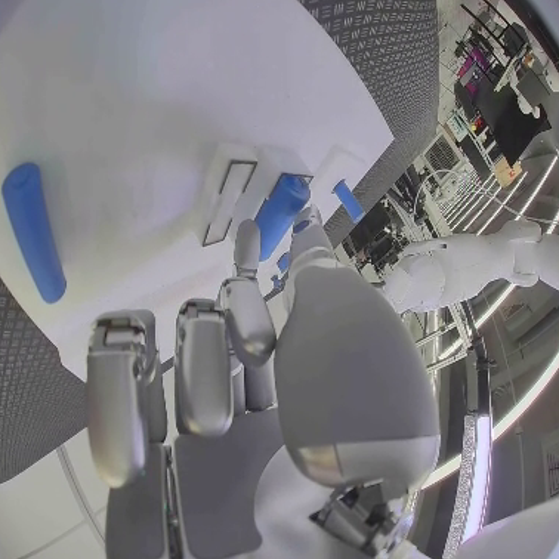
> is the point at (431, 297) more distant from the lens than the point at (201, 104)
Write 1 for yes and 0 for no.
1
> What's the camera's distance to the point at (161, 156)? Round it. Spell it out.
three inches
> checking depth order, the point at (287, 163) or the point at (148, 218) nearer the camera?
the point at (148, 218)
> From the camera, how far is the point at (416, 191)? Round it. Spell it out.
twenty-five inches
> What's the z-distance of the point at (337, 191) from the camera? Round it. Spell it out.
nine inches
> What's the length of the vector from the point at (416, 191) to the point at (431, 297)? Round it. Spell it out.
twenty inches
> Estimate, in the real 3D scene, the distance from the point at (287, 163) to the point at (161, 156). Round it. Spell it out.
three inches
